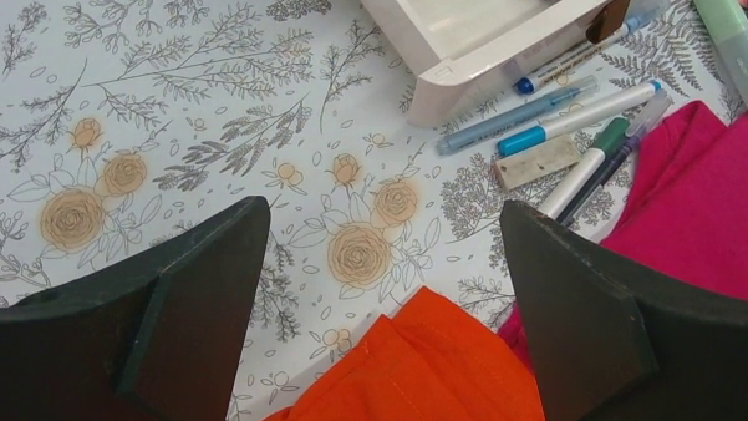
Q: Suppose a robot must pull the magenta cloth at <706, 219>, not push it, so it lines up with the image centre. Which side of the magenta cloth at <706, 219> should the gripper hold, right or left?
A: Left
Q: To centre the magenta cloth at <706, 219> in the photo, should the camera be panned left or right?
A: Right
